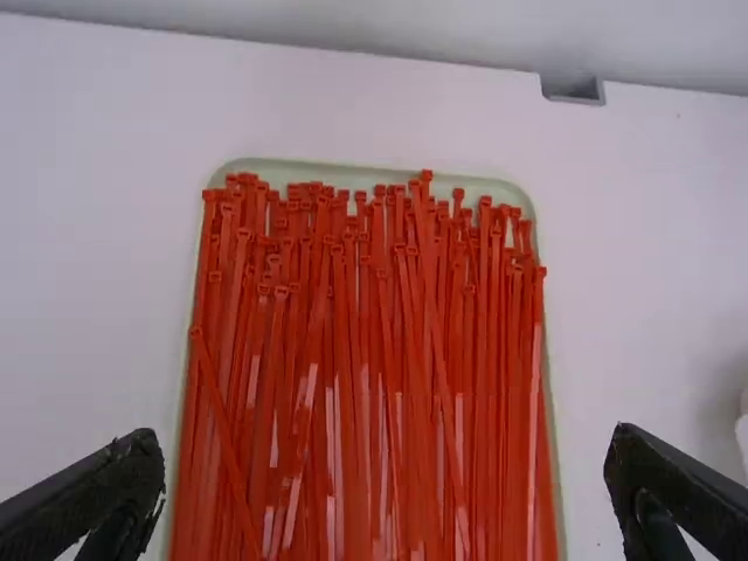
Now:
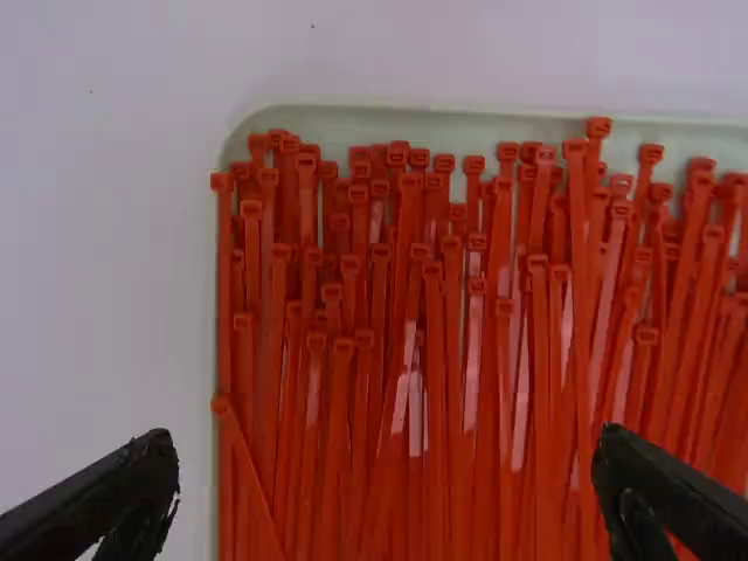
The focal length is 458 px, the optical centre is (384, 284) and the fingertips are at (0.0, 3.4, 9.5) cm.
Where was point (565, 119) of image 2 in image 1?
[410, 172]
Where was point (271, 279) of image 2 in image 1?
[236, 250]
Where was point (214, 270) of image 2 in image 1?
[198, 247]
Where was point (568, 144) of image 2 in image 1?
[411, 182]
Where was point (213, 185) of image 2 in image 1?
[203, 196]
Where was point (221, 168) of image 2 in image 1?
[209, 188]
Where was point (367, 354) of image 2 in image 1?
[296, 296]
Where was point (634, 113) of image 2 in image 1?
[448, 173]
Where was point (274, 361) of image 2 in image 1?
[234, 302]
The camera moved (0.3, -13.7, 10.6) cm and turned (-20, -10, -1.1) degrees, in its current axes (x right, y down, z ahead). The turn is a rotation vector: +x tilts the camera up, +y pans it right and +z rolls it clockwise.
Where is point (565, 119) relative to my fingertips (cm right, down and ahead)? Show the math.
Match in image 1: (410, 172)
Lens distortion: small
Corrected for the turn = (410, 172) rotated by (20, 10, 1.1) degrees = (509, -27)
Disparity in y = -27 - 119 = -146 px
Pixels from centre = -27 - 284 = -311 px
Depth = (focal length * move down - pixels from centre * move ahead) / disparity = (458 * (-13.7) - (-311) * 10.6) / (-146) = (-6274.6 - (-3296.6)) / (-146) = -2978 / (-146) = 20.4 cm
Right of the camera = (x - centre x) * depth / focal length = (565 - 384) * 20.4 / 458 = 8.1 cm
Down from the camera = (y - centre y) * depth / focal length = (119 - 284) * 20.4 / 458 = -7.3 cm
Offset = (right, down, depth) - fingertips = (8.1, -7.3, 20.4) - (0.0, 3.4, 9.5) = (8.1, -10.7, 10.9) cm
Between the fingers? no
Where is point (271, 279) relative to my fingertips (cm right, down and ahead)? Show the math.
Match in image 1: (236, 250)
Lens distortion: small
Corrected for the turn = (236, 250) rotated by (20, 10, 1.1) degrees = (314, 80)
Disparity in y = 80 - 279 = -199 px
Pixels from centre = 80 - 284 = -204 px
Depth = (focal length * move down - pixels from centre * move ahead) / disparity = (458 * (-13.7) - (-204) * 10.6) / (-199) = (-6274.6 - (-2162.4)) / (-199) = -4112.2 / (-199) = 20.7 cm
Right of the camera = (x - centre x) * depth / focal length = (271 - 384) * 20.7 / 458 = -5.1 cm
Down from the camera = (y - centre y) * depth / focal length = (279 - 284) * 20.7 / 458 = -0.2 cm
Offset = (right, down, depth) - fingertips = (-5.1, -0.2, 20.7) - (0.0, 3.4, 9.5) = (-5.1, -3.6, 11.2) cm
Between the fingers? no
